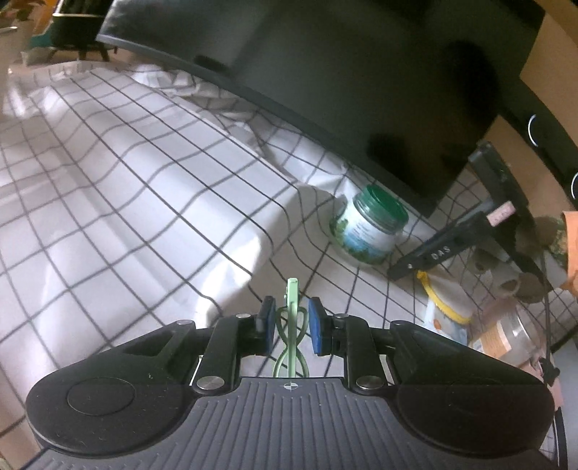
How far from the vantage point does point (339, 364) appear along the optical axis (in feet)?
0.66

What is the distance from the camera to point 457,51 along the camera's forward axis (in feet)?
0.74

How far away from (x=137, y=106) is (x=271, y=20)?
0.702ft

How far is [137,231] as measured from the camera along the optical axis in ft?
0.65

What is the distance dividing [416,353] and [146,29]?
22.72 inches

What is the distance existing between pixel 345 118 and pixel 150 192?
243 millimetres

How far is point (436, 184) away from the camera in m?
0.30

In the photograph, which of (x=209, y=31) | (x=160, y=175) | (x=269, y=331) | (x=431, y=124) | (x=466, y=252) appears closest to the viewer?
(x=269, y=331)

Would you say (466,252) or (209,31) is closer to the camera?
(209,31)

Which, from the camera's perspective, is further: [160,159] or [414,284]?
[414,284]

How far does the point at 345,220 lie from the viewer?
0.30m

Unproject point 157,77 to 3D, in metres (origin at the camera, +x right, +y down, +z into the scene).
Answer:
(-0.242, -0.294, 0.383)

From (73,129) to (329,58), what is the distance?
32.9 centimetres

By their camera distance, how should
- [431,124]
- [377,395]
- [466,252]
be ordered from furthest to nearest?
[466,252] > [431,124] > [377,395]

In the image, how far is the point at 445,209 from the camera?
1.310 ft

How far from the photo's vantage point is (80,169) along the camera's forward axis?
206mm

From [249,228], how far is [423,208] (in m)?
0.23

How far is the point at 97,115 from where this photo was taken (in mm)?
239

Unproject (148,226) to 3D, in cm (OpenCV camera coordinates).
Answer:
(-12.0, -1.0, 20.5)

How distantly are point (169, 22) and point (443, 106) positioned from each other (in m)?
0.45

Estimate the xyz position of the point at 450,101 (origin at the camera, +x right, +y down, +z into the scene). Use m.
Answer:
(0.195, -0.168, 0.256)

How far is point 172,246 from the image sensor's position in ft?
0.67

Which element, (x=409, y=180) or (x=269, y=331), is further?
(x=409, y=180)
